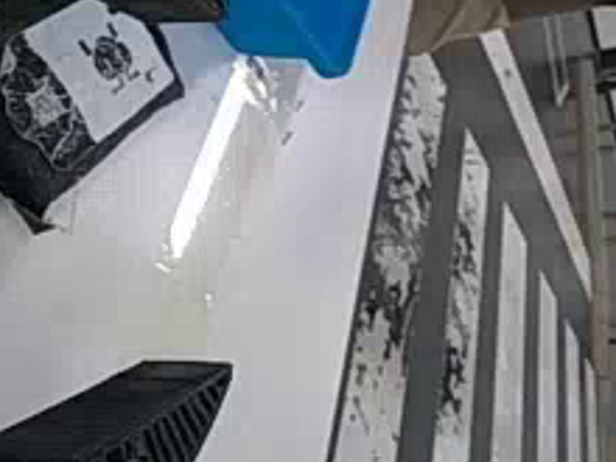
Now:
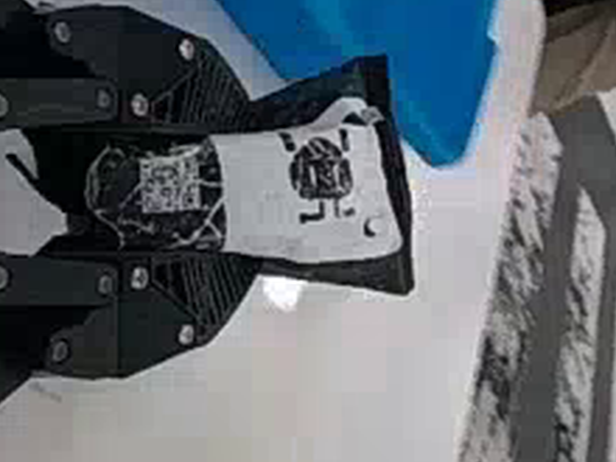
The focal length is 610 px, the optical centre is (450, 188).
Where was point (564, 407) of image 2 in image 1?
[454, 332]
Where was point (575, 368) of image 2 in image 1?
[463, 296]
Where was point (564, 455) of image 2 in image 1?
[454, 374]
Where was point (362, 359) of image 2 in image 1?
[271, 227]
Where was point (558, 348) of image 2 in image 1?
[447, 279]
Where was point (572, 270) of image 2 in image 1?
[459, 206]
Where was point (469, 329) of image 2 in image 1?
[355, 215]
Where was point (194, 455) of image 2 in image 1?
[153, 276]
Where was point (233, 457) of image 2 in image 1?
[181, 283]
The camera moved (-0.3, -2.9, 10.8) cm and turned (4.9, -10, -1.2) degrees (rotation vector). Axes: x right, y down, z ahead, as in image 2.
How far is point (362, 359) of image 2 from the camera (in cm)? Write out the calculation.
Match in image 1: (271, 227)
Lens distortion: small
With the camera's turn undone = (271, 227) rotated by (-4.9, 10, 1.2) degrees = (380, 275)
Shift in y = 275 - 359 = -84 px
Pixels from centre = 275 - 188 = 87 px
Depth = (focal length · move down - pixels from centre · move ahead) / shift = (610 · (-2.9) - 87 · 10.8) / (-84) = (-1769 - 939.6) / (-84) = -2708.6 / (-84) = 32.2 cm
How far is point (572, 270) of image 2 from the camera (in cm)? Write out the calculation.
Match in image 1: (459, 206)
Lens distortion: small
With the camera's turn undone = (459, 206) rotated by (-4.9, 10, 1.2) degrees = (566, 261)
Shift in y = 261 - 270 = -9 px, too small to triangulate
Estimated depth ≈ 273.0 cm
